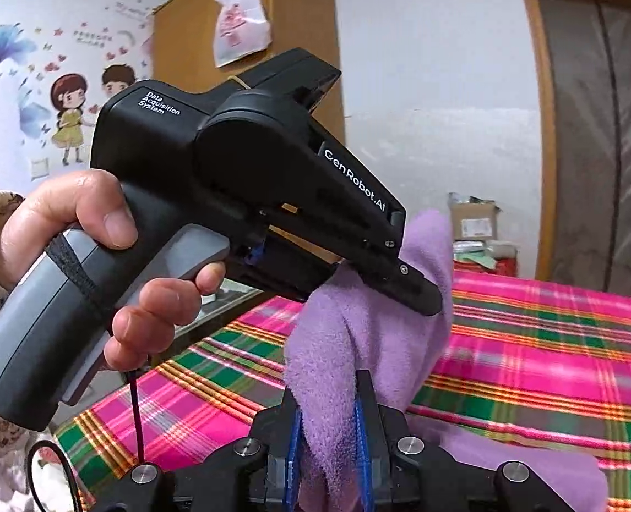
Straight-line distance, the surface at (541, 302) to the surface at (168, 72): 179 cm.
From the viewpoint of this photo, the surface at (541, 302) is 52 cm away.
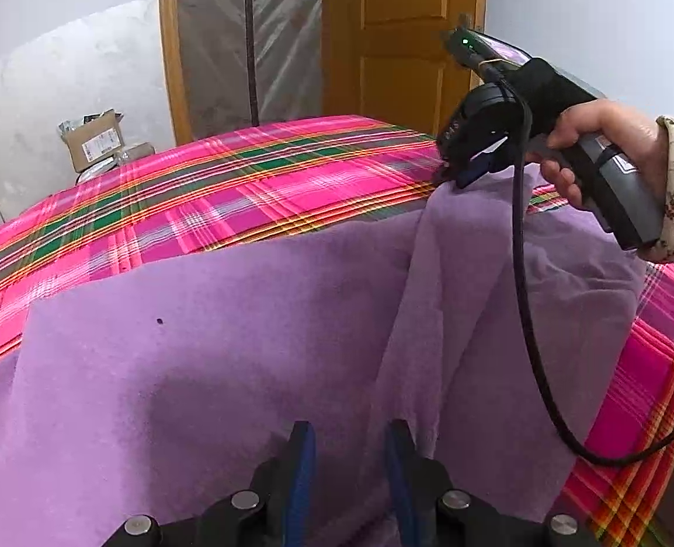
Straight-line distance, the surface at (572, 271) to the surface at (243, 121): 176 cm.
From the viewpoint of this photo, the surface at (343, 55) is 152 cm away.
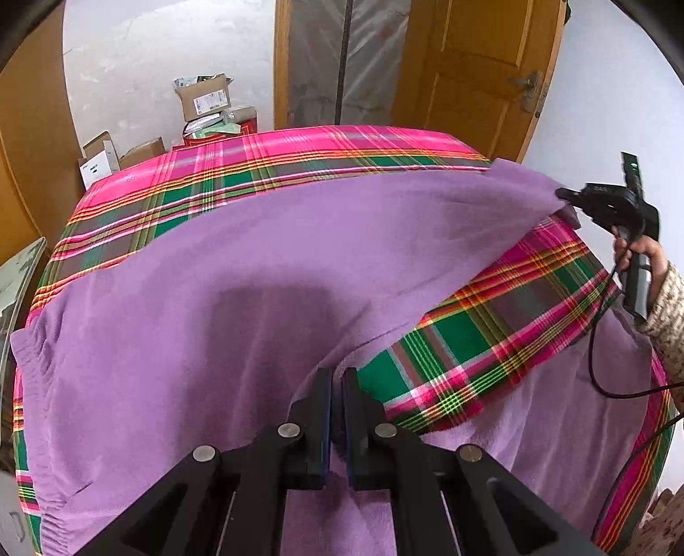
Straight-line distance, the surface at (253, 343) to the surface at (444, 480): 12 cm.
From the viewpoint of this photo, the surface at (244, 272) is 18 cm away.
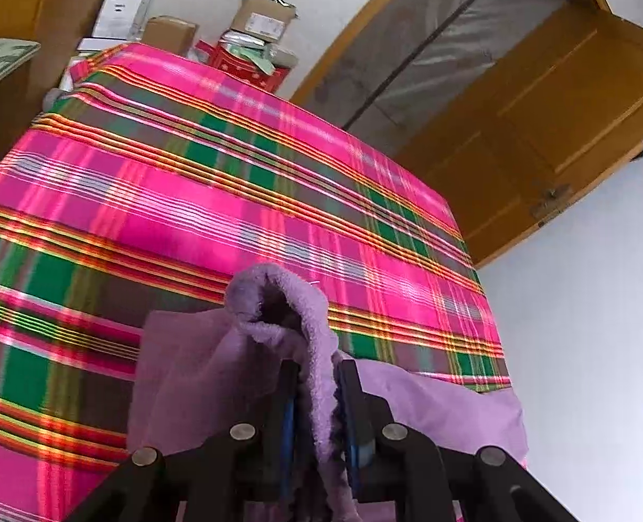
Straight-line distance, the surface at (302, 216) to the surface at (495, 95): 158 cm.
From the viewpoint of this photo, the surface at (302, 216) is 38 cm away.
